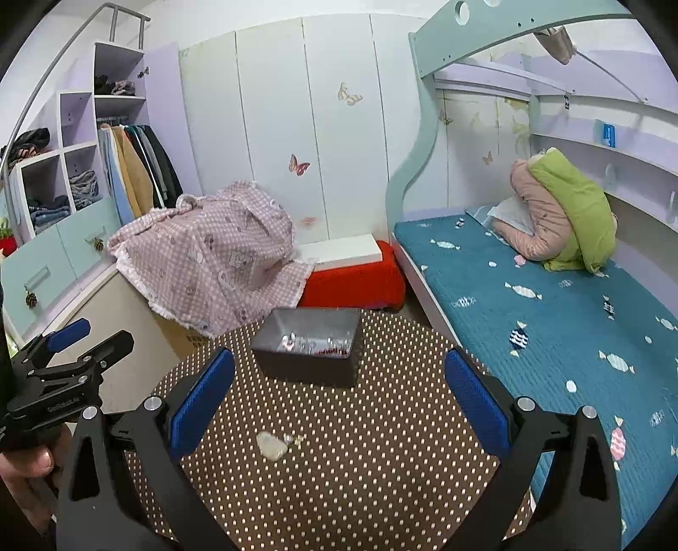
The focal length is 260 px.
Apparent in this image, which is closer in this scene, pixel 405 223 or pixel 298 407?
pixel 298 407

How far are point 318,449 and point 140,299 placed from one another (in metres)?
1.086

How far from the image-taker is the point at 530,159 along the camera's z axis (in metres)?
0.958

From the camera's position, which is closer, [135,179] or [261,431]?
[261,431]

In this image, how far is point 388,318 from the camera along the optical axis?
1.478ft

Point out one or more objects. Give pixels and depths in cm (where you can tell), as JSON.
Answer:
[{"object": "grey metal tin", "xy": [312, 352]}, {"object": "pale stone pendant", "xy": [271, 444], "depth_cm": 26.1}, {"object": "round brown polka-dot table", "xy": [360, 466], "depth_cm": 23.4}, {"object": "blue mattress", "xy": [551, 305], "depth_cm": 74.8}]

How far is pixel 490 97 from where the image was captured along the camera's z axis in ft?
3.891

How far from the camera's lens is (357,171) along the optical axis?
145.0cm

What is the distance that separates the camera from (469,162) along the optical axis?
4.667ft

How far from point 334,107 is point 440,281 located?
3.580 feet

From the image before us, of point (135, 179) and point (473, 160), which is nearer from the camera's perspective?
point (135, 179)

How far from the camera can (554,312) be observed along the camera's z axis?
71.4 centimetres

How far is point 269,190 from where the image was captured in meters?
1.471

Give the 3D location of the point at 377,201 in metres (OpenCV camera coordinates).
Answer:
(0.234, -0.454, 1.546)

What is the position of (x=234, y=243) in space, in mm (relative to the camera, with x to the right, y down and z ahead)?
(-414, -130, 979)

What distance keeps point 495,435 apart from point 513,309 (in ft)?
3.062

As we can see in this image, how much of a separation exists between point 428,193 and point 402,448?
5.056 feet

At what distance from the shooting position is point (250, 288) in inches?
45.58
